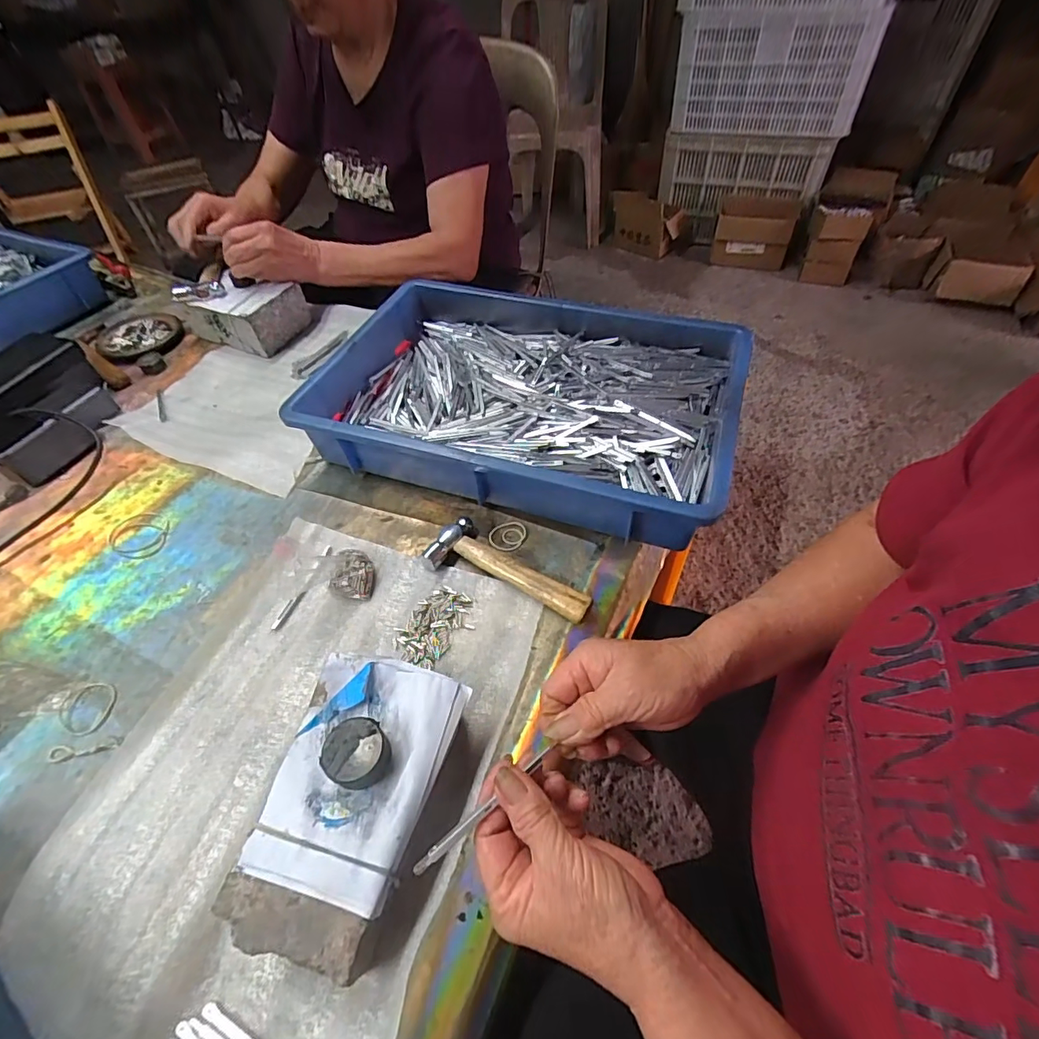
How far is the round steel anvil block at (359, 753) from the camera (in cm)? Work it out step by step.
Edge pixels: (355, 716), (355, 790)
True span across the view ≈ 4.6 cm
Apparent span = 790 - 716 = 74 px
Focal length ≈ 500 px
Distance from the camera = focal length · true span / apparent span = 500 · 4.6 / 74 = 31.1 cm
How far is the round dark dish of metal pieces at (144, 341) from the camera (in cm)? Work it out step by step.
Edge pixels: (95, 349), (182, 323)
True span across the view ≈ 13.5 cm
Apparent span = √((182 - 95)² + (349 - 323)²) = 91 px
Distance from the camera = focal length · true span / apparent span = 500 · 13.5 / 91 = 74.2 cm
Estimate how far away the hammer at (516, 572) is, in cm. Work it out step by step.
Edge pixels: (439, 532), (580, 621)
True span across the view ≈ 15.0 cm
Apparent span = √((580 - 439)² + (621 - 532)²) = 167 px
Distance from the camera = focal length · true span / apparent span = 500 · 15.0 / 167 = 44.9 cm
